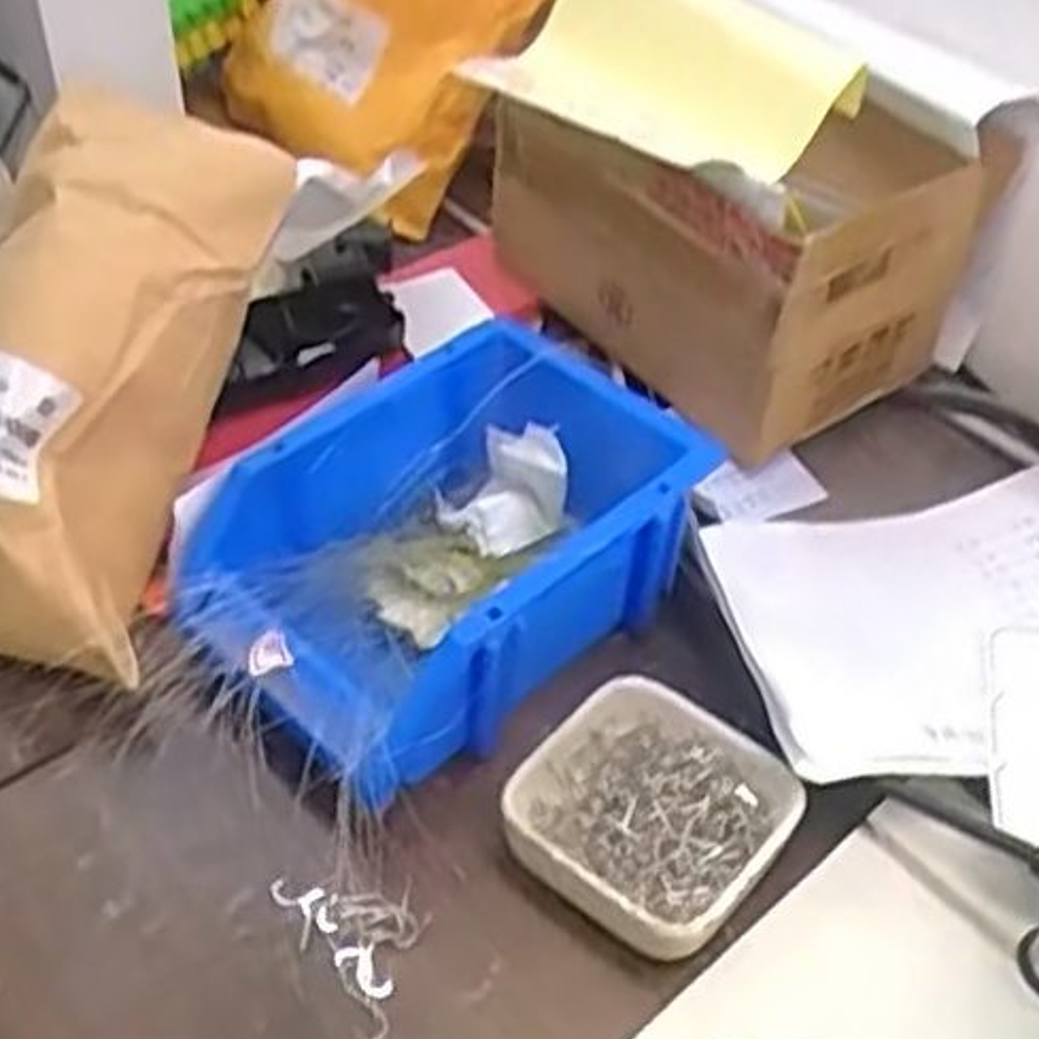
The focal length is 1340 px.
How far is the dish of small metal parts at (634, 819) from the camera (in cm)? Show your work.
Edge pixels: (545, 739), (751, 894)
Real size ≈ 8.8 cm
Apparent size = sqrt((751 - 545)^2 + (894 - 739)^2) = 258 px
Depth = focal length * real size / apparent size = 1340 * 8.8 / 258 = 45.7 cm
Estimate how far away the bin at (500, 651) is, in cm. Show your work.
Edge pixels: (263, 707), (648, 400)
Real size ≈ 18.9 cm
Apparent size = sqrt((648 - 263)^2 + (707 - 400)^2) = 492 px
Depth = focal length * real size / apparent size = 1340 * 18.9 / 492 = 51.5 cm
